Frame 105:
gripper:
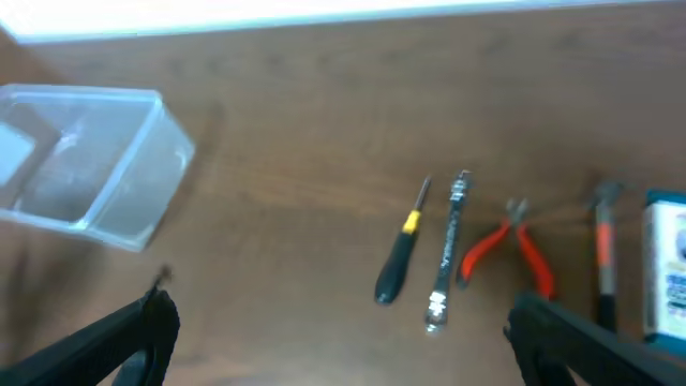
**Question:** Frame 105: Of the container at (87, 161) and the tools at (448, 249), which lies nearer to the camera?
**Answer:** tools

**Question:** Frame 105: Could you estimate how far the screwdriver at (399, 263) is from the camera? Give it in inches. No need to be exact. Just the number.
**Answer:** 13

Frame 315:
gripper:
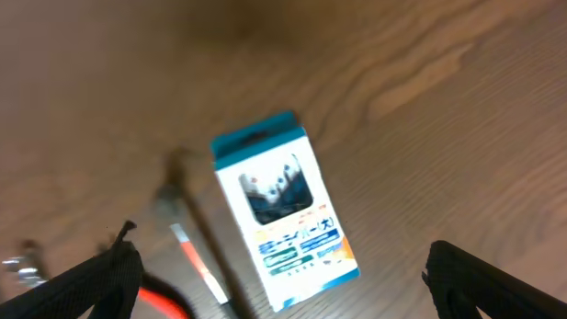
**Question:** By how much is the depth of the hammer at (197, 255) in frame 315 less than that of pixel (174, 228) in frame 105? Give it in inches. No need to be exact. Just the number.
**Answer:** 7

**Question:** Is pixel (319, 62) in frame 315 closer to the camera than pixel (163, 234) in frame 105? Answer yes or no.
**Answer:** Yes

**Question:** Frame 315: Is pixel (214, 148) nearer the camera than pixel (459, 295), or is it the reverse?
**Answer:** pixel (459, 295)

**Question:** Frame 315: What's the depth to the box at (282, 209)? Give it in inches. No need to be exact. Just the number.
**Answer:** 9

